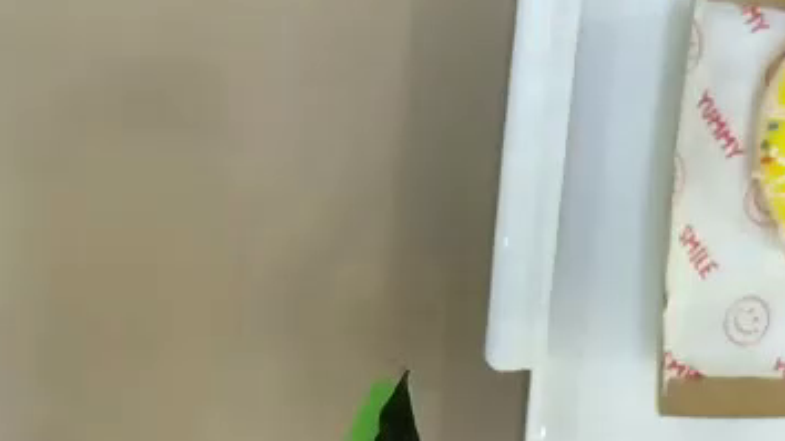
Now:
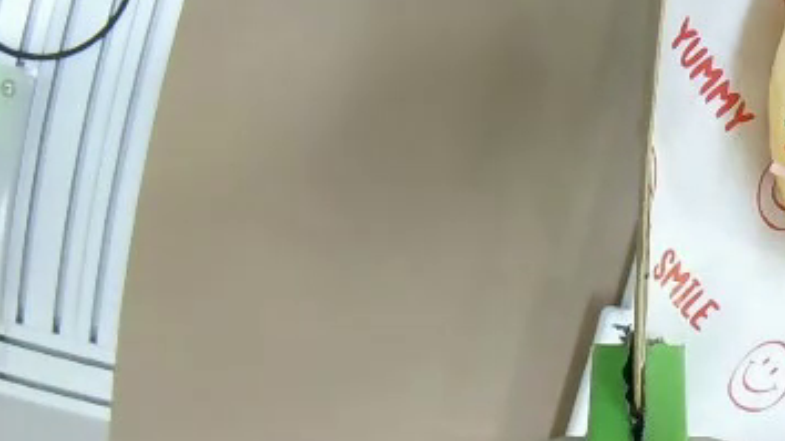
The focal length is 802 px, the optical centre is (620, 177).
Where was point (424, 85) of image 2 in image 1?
[148, 329]
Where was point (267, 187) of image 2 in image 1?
out of view
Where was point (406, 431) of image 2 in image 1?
out of view
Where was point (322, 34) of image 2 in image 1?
[16, 278]
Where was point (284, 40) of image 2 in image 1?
out of view
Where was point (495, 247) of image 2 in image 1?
out of view
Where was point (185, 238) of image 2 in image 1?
out of view
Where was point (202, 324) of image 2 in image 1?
out of view
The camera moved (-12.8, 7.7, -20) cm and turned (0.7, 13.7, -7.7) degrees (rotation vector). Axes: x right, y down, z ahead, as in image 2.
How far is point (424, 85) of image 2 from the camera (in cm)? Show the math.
Match in image 1: (148, 329)
Lens distortion: too large to triangulate
Depth ≈ 40.0 cm
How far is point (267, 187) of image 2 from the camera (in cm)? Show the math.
Match in image 1: out of view, so can't triangulate
Depth ≈ 37.7 cm
